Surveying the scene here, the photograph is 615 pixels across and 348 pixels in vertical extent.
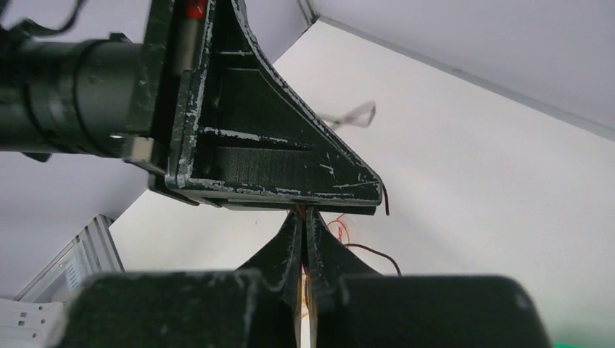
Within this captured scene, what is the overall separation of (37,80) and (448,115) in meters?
0.525

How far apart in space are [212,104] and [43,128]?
8.3 centimetres

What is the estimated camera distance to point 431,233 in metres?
0.450

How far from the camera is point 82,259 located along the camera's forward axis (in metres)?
0.710

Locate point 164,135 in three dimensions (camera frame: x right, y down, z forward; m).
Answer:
(-0.060, -0.017, 0.130)

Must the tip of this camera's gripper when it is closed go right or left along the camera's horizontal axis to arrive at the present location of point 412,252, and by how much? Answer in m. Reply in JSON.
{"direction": "right", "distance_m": 0.151}

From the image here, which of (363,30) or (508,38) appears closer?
(508,38)

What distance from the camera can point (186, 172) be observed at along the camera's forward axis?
0.126m

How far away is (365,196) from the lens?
141mm

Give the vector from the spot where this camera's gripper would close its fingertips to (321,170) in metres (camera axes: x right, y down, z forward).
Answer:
(0.007, -0.021, -0.008)

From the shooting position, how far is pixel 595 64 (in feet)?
1.241

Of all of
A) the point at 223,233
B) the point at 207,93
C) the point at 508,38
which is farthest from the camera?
the point at 223,233

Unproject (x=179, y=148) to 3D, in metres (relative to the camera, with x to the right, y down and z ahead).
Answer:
(-0.052, -0.012, 0.127)

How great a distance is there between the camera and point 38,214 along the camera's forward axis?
675 millimetres

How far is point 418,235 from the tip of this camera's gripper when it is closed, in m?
0.353

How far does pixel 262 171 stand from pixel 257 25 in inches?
27.38

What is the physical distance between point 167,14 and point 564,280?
477 millimetres

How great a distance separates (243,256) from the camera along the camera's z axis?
0.552 metres

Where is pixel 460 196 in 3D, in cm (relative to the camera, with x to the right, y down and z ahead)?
(22.4, 2.8, 45.7)

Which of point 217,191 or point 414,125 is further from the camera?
point 414,125

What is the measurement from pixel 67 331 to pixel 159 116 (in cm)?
11.2

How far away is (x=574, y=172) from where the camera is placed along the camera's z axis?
414 millimetres

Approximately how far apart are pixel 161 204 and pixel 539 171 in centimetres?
69.9

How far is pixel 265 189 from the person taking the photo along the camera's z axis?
0.135 metres

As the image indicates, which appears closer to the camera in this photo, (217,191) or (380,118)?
(217,191)

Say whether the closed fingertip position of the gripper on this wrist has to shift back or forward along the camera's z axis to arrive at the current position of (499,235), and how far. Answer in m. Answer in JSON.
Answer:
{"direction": "forward", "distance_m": 0.266}

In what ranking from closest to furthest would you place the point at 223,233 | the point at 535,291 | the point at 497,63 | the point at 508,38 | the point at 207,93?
the point at 207,93 < the point at 535,291 < the point at 508,38 < the point at 497,63 < the point at 223,233
